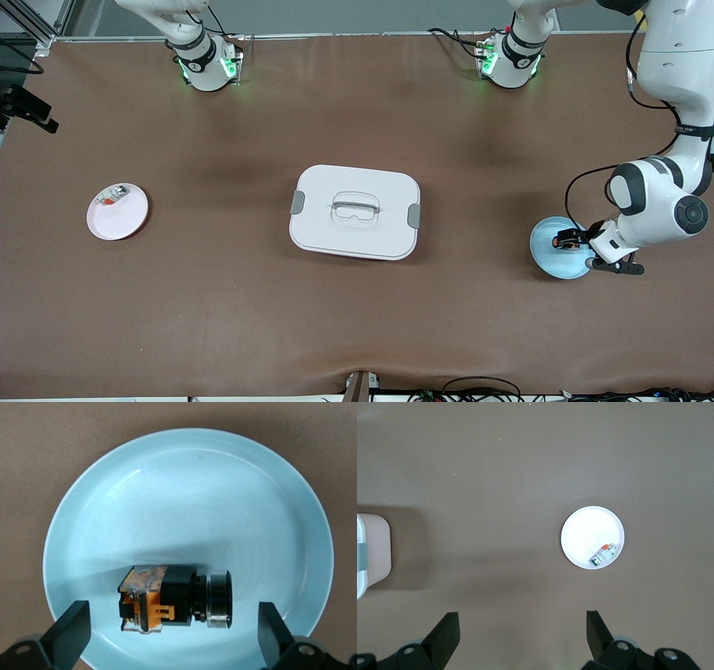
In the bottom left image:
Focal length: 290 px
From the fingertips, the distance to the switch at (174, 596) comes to 1.2 centimetres.
